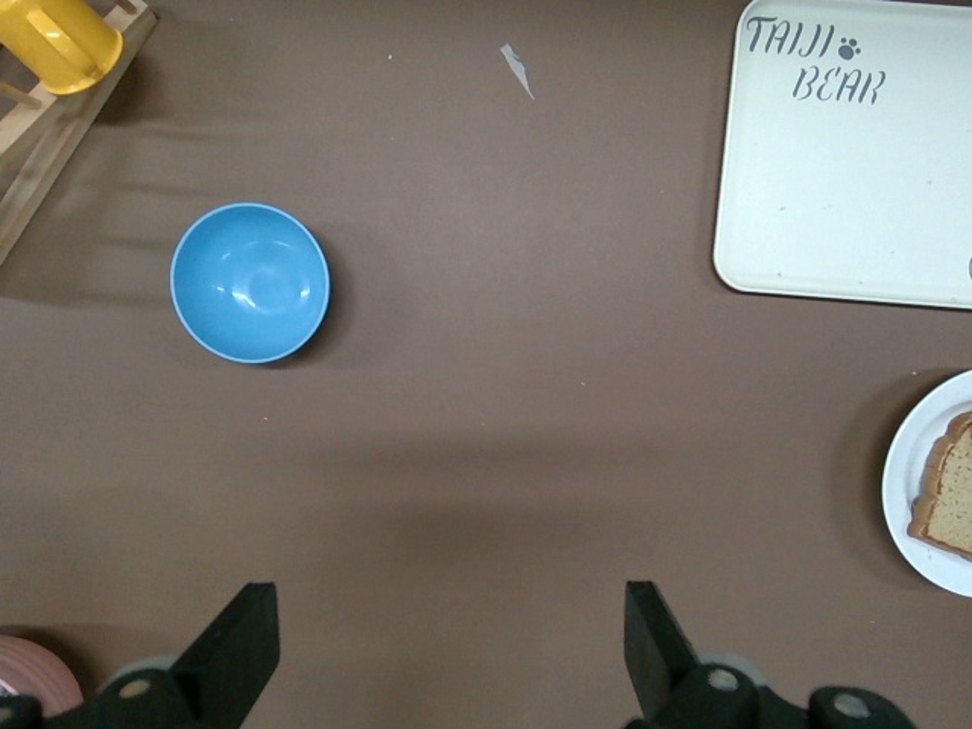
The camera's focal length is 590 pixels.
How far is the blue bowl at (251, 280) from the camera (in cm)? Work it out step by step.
Physical span: about 13.7 cm
Edge pixels: (249, 202), (249, 362)
Span in the image = 362 - 202 = 160 px
Distance = focal length * physical span / span in the image = 590 * 13.7 / 160 = 50.5 cm
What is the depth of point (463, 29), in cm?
52.8
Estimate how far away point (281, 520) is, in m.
0.566
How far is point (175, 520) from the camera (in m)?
0.565
